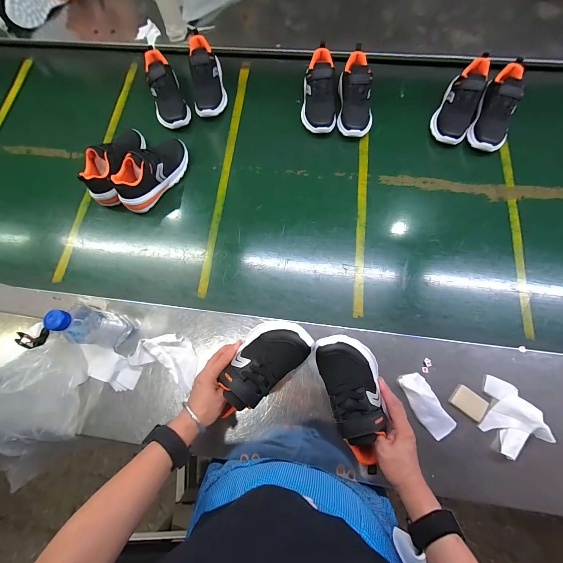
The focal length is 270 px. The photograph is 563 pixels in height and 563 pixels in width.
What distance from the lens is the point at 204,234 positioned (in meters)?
0.642

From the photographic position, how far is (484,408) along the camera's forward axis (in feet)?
1.593

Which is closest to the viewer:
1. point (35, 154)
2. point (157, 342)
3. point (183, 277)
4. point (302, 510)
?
point (302, 510)

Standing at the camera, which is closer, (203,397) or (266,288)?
(203,397)

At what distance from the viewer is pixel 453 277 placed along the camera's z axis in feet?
1.932

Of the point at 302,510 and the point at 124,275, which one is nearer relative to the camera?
the point at 302,510

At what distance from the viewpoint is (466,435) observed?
1.585 feet

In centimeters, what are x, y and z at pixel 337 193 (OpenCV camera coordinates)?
(13.5, -21.4, 65.2)

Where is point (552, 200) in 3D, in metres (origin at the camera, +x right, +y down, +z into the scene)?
(0.620, -0.185, 0.614)

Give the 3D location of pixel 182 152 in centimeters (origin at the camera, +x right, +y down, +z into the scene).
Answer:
(-24.8, -32.1, 66.9)

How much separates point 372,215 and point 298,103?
1.226 ft

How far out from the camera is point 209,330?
550 mm

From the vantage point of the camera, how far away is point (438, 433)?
1.585ft

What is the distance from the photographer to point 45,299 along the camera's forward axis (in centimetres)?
45.0

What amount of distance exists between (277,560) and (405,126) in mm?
855

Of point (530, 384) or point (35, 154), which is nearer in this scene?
point (530, 384)

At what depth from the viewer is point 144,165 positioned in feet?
1.955

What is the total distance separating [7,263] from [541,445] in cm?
114.3

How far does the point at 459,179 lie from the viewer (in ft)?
2.134

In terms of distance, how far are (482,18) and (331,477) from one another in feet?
4.011

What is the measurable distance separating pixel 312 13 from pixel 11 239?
3.309 ft

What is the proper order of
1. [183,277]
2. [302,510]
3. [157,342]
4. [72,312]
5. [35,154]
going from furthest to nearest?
[35,154], [183,277], [157,342], [72,312], [302,510]

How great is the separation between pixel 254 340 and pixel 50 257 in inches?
23.52
